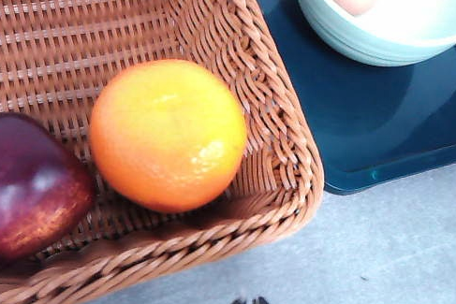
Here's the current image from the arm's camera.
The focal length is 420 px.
If y increases upward from the bottom of the image, is the y of the orange near (168,123) minus the y of the dark red apple negative or positive?
positive
If you spun the picture half a turn, which of the dark red apple or the orange near (168,123) would sit higher in the frame?
the dark red apple
Dragging the mouse pointer from the orange near (168,123) to the dark red apple in this image, which way would it move, left or right?
left
On a mirror-reversed display of this view, which side of the dark red apple would the orange near (168,123) show up on, right or left?
left
